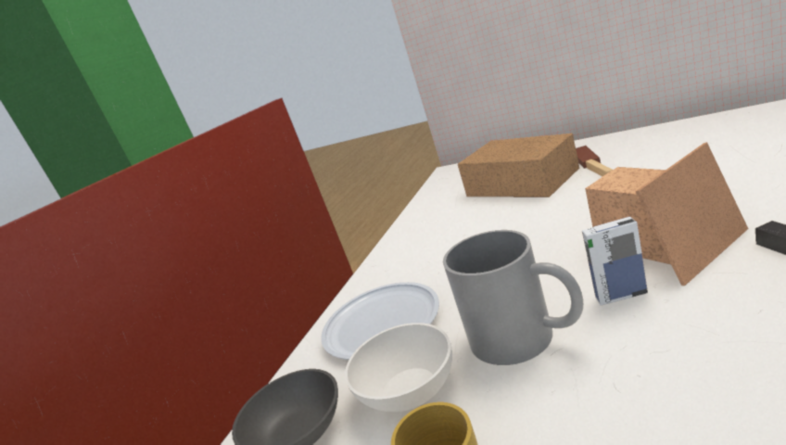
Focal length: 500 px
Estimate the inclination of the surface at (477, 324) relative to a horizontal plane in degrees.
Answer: 90 deg
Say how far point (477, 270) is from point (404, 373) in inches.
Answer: 5 inches
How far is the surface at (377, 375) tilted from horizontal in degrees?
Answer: 44 deg
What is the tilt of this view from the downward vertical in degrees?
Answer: 69 deg
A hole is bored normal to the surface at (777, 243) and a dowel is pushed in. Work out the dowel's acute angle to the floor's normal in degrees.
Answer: 90 deg
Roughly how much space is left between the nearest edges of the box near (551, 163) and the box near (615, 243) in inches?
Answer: 10 inches
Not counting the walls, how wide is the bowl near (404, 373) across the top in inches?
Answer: 4 inches
